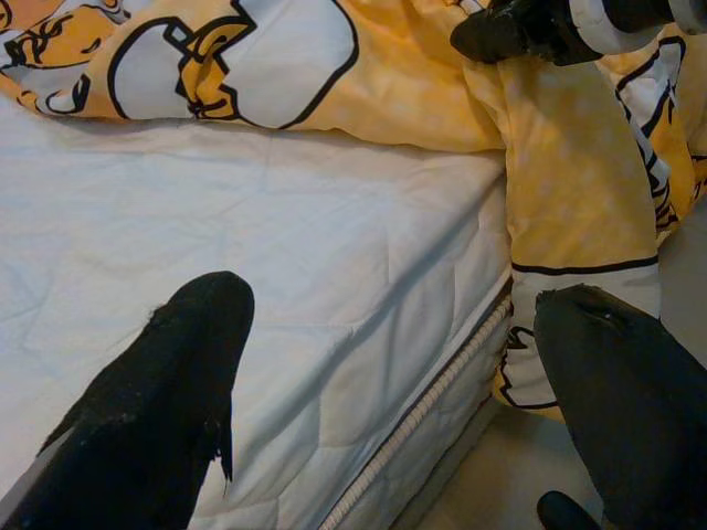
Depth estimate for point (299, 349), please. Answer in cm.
approx. 27.7 cm
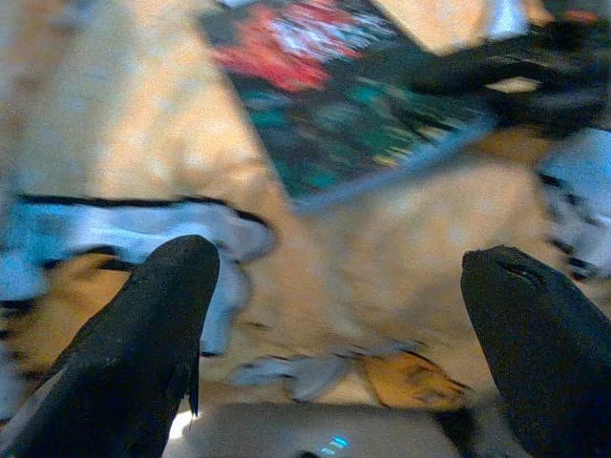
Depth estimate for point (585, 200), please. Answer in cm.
approx. 28.2 cm
